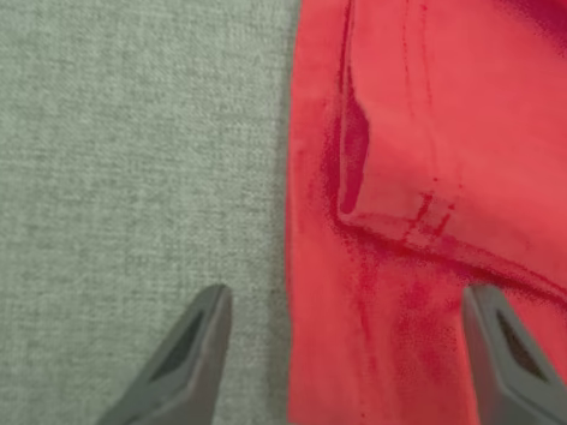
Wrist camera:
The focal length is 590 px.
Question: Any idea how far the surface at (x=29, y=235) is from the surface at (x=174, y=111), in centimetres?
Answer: approx 3.7 centimetres

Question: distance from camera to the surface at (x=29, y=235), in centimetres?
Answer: About 10.5 centimetres from the camera.

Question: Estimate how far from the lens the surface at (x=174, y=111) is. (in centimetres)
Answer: Roughly 12.1 centimetres from the viewpoint.

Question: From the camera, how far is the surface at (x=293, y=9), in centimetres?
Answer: It's roughly 14.1 centimetres from the lens.

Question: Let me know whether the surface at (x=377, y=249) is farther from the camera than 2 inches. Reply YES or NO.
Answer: YES

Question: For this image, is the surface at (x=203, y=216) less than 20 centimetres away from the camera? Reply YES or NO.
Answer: YES

